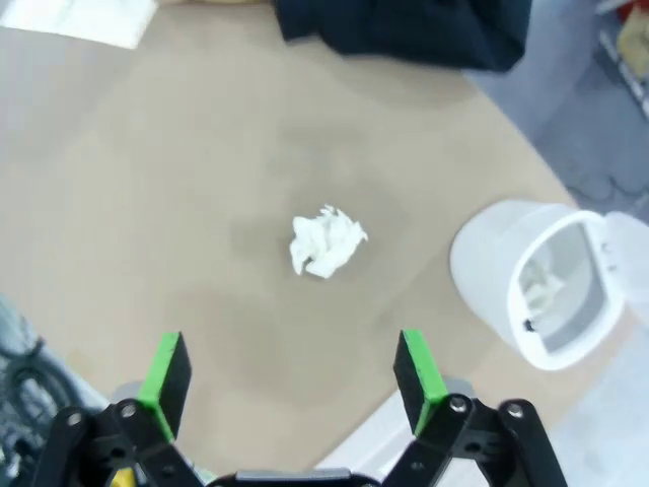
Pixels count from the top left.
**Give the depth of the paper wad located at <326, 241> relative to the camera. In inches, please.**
14.4 in

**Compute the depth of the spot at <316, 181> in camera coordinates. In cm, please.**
36.9 cm

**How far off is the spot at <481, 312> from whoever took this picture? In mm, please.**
338 mm

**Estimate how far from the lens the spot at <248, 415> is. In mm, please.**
418 mm

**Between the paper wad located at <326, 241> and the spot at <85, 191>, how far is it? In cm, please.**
28.4 cm

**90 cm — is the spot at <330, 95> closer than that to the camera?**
yep

